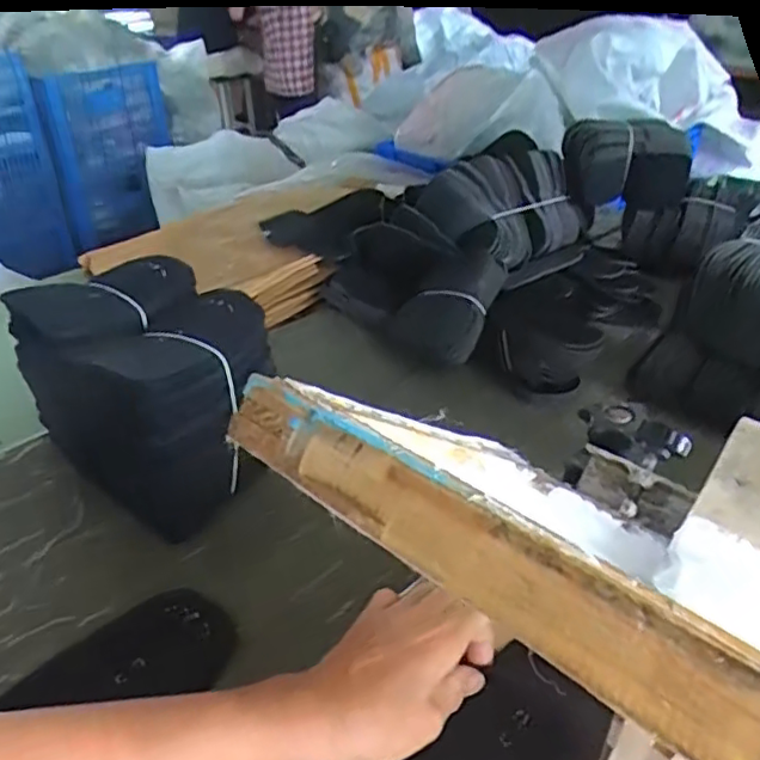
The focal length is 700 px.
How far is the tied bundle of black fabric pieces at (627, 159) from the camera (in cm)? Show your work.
Opposite edges: (563, 164), (691, 164)
True size ≈ 18.7 cm
Apparent size = 691 - 563 = 128 px
Distance = focal length × true size / apparent size = 700 × 18.7 / 128 = 102.3 cm
